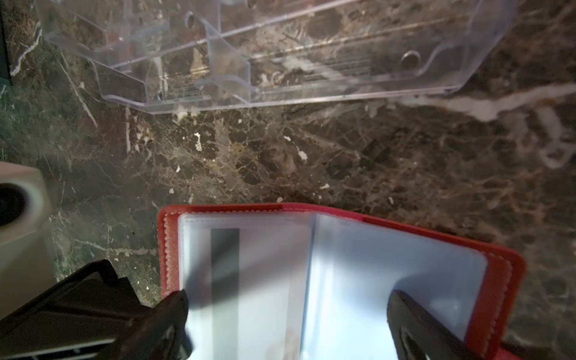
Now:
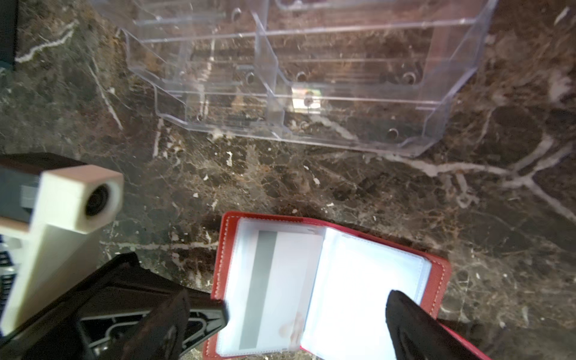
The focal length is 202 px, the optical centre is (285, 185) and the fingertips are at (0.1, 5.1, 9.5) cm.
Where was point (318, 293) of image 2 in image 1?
[314, 303]
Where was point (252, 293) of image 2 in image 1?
[218, 311]
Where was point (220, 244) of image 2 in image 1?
[164, 253]
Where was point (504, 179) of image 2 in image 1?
out of view
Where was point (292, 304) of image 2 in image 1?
[278, 319]
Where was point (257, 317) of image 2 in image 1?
[231, 341]
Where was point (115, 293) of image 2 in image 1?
[45, 321]
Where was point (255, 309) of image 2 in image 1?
[226, 331]
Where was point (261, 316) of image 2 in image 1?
[237, 338]
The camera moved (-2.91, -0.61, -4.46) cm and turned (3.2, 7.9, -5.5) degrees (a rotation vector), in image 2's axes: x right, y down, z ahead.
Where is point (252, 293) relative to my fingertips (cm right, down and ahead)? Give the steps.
Same point in image 1: (218, 311)
Lens distortion: small
With the camera's turn undone = (218, 311) rotated by (-3.2, -7.9, 5.5) degrees = (168, 327)
Parallax in x = 168 − 252 = -84 px
Pixels from centre = 168 − 285 = -117 px
Depth = (focal length × move right − pixels from centre × move ahead) ÷ parallax = (202 × (-2.91) − (-117) × (-4.46)) ÷ (-84) = (-587.82 − 521.82) ÷ (-84) = -1109.64 ÷ (-84) = 13.2 cm
Right of the camera ≈ -2.1 cm
Down from the camera ≈ 6.6 cm
Offset = (right, down, depth) − fingertips = (-2.1, 6.6, 13.2) − (0.1, 5.1, 9.5) = (-2.2, 1.5, 3.7) cm
Between the fingers? no
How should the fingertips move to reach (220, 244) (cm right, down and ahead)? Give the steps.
Same point in image 1: (164, 253)
Lens distortion: small
With the camera's turn undone = (164, 253) rotated by (-3.2, -7.9, 5.5) degrees = (112, 259)
Parallax in x = 112 − 220 = -108 px
Pixels from centre = 112 − 285 = -173 px
Depth = (focal length × move right − pixels from centre × move ahead) ÷ parallax = (202 × (-2.91) − (-173) × (-4.46)) ÷ (-108) = (-587.82 − 771.58) ÷ (-108) = -1359.4 ÷ (-108) = 12.6 cm
Right of the camera ≈ -4.0 cm
Down from the camera ≈ 3.5 cm
Offset = (right, down, depth) − fingertips = (-4.0, 3.5, 12.6) − (0.1, 5.1, 9.5) = (-4.1, -1.6, 3.1) cm
Between the fingers? no
